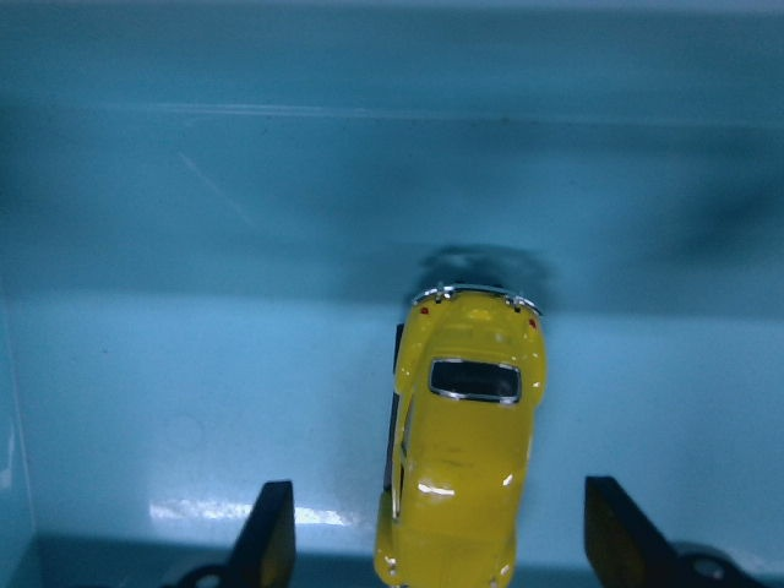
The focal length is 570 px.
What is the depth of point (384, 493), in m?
0.197
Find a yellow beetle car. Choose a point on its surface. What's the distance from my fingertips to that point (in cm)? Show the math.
Where the fingertips would meet: at (437, 503), depth ≈ 16.0 cm
Yellow beetle car: at (469, 346), depth ≈ 16.4 cm
Ahead = object depth - fingertip depth = 16.4 - 16.0 = 0.4 cm
Right of the fingertips ≈ 1.0 cm
Down from the fingertips ≈ -4.4 cm
Straight-line distance = √(ahead² + right² + down²) = √(0.4² + 1.0² + (-4.4)²) = 4.5 cm
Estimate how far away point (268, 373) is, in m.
0.197
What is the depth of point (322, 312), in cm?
19.1
